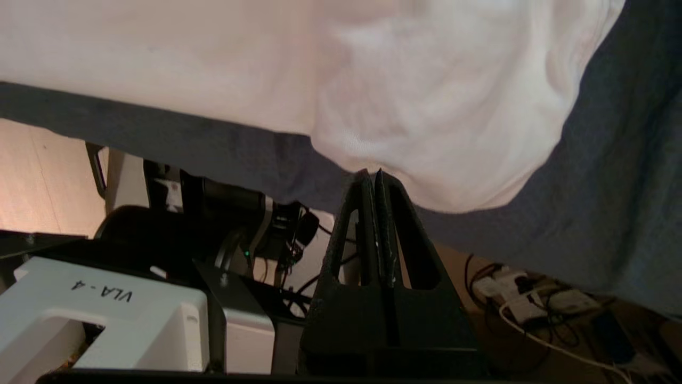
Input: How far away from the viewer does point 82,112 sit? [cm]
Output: About 26.0 cm.
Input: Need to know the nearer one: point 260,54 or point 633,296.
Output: The closer one is point 260,54.
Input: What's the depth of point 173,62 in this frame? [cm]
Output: Somewhere near 19.3 cm.
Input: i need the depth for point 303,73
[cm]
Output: I'd estimate 18.7 cm.
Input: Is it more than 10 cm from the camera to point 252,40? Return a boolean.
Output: True
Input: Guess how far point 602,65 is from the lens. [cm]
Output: Maybe 18.4 cm.
